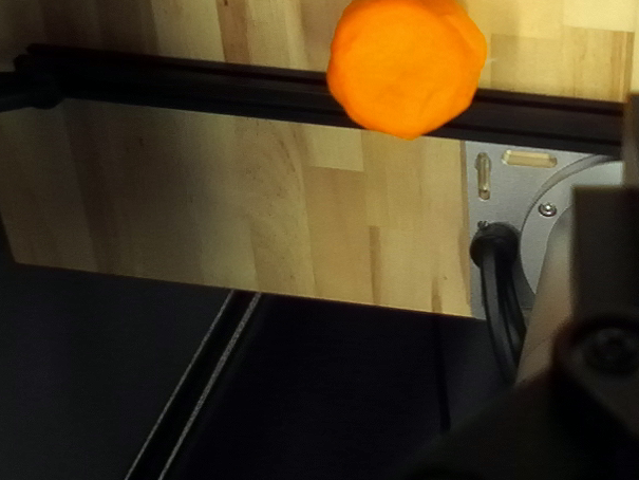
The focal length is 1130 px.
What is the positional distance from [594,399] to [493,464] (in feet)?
0.034

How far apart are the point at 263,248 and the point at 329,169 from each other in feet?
0.251

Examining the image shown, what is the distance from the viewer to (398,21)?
0.494m

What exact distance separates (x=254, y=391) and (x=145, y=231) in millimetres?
380

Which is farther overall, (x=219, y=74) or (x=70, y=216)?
(x=70, y=216)

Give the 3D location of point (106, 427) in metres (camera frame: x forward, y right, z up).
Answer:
(0.927, -0.157, -0.142)

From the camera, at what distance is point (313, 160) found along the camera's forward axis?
0.623 metres

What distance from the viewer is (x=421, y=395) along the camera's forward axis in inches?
40.17

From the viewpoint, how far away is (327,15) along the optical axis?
565mm

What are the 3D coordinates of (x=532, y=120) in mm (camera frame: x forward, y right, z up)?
(548, 106, 59)

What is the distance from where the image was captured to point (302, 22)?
573 mm

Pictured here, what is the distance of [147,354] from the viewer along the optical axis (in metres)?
0.979

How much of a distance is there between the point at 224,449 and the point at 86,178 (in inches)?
14.86

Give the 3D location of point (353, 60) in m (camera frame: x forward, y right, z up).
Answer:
(0.504, 0.016, 0.080)

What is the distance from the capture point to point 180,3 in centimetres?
58.9

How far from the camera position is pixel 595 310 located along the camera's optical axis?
0.349ft

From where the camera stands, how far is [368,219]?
0.639 m

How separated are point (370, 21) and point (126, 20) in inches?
6.47

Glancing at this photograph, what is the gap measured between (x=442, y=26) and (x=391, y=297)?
0.708ft
